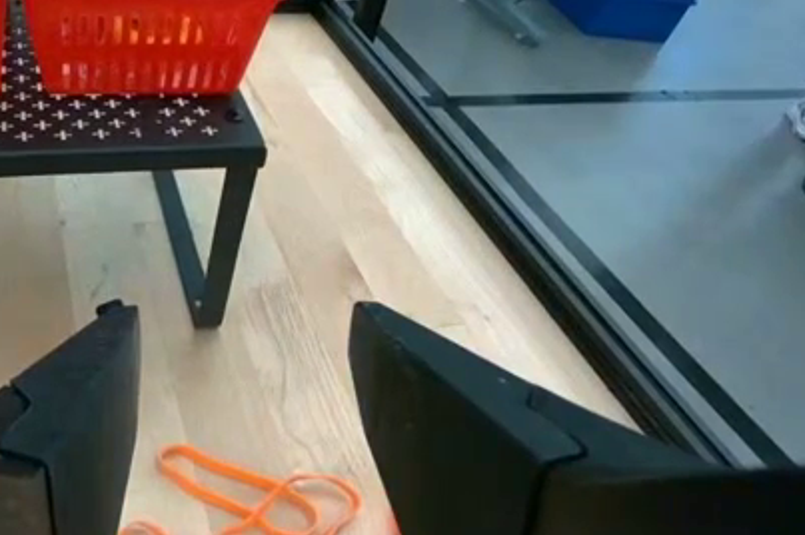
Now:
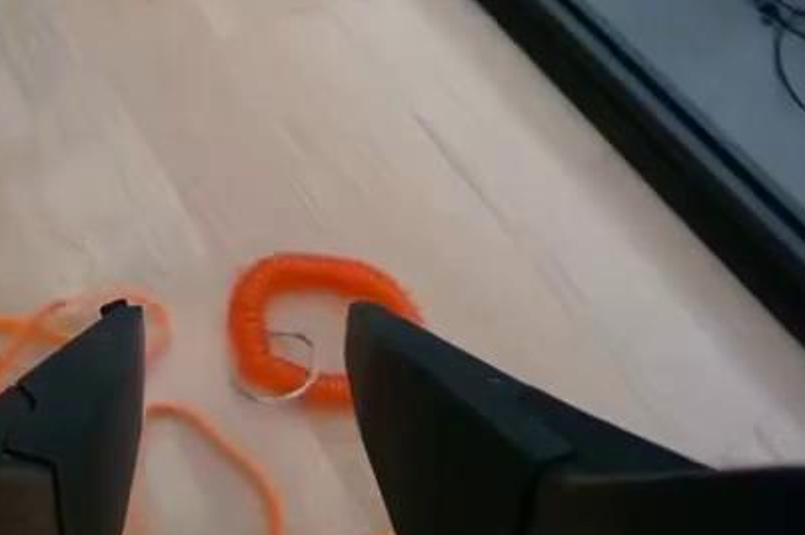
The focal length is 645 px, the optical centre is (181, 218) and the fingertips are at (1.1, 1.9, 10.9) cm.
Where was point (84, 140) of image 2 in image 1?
[311, 384]
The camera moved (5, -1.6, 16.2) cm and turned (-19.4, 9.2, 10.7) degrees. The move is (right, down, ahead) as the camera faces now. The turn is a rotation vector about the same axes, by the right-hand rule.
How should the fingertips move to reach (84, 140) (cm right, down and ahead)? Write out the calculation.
Same point in image 1: (311, 384)
Lens distortion: small
With the camera's turn undone = (311, 384) rotated by (19.4, -9.2, -10.7) degrees = (211, 145)
Disparity in x = 211 − 84 = 127 px
Pixels from centre = 211 − 181 = 30 px
Depth = (focal length × move right − pixels from centre × move ahead) ÷ disparity = (645 × 5 − 30 × 16.2) ÷ 127 = (3225 − 486) ÷ 127 = 2739 ÷ 127 = 21.6 cm
Right of the camera = (x − centre x) × depth ÷ focal length = (84 − 181) × 21.6 ÷ 645 = -3.2 cm
Down from the camera = (y − centre y) × depth ÷ focal length = (140 − 218) × 21.6 ÷ 645 = -2.6 cm
Offset = (right, down, depth) − fingertips = (-3.2, -2.6, 21.6) − (1.1, 1.9, 10.9) = (-4.3, -4.5, 10.7) cm
Is that point where the fingertips would close? no
